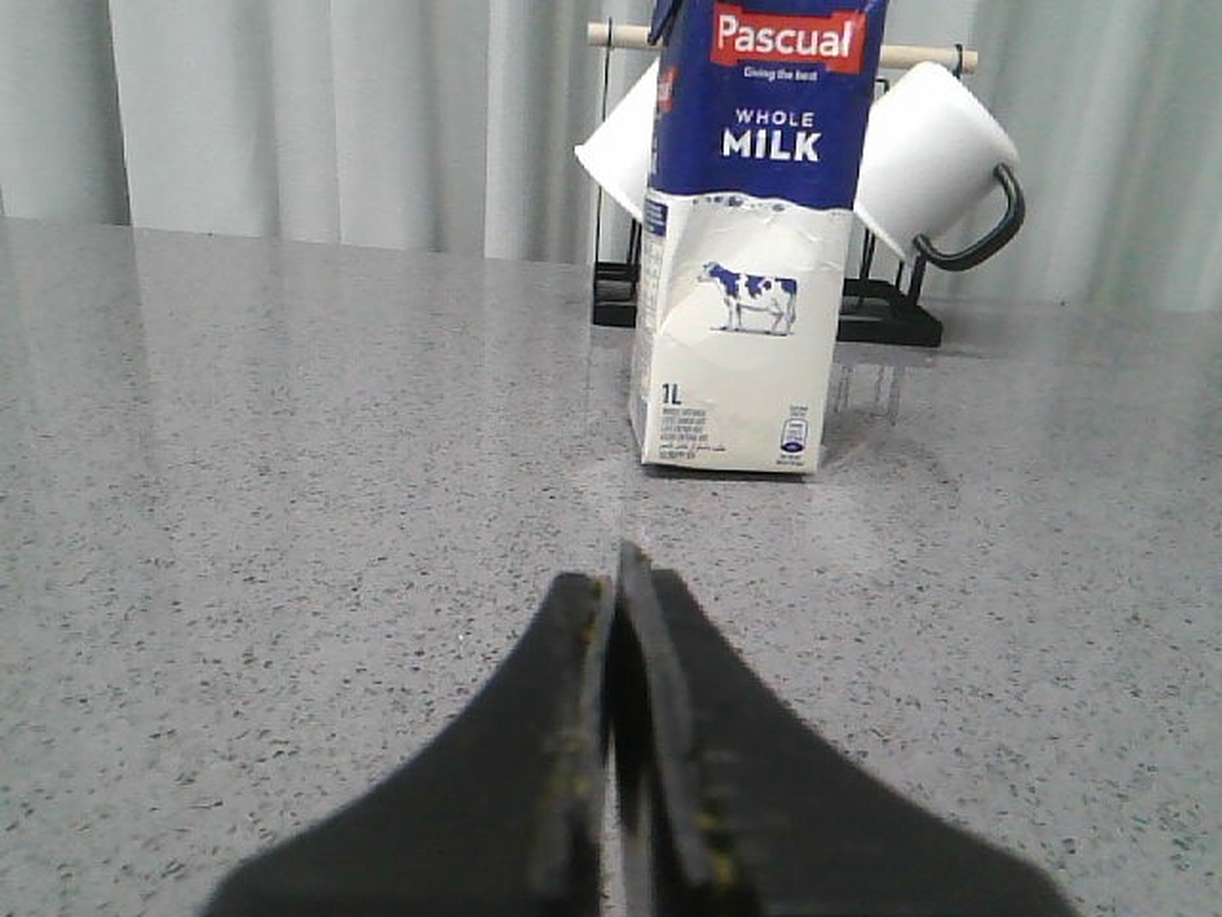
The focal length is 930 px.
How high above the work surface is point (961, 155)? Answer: roughly 120 millimeters
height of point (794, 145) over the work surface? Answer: roughly 134 millimeters
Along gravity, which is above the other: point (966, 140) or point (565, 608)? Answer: point (966, 140)
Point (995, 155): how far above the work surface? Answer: roughly 121 millimeters
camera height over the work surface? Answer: roughly 160 millimeters
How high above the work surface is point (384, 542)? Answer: roughly 0 millimeters
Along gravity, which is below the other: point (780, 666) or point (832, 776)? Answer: point (780, 666)
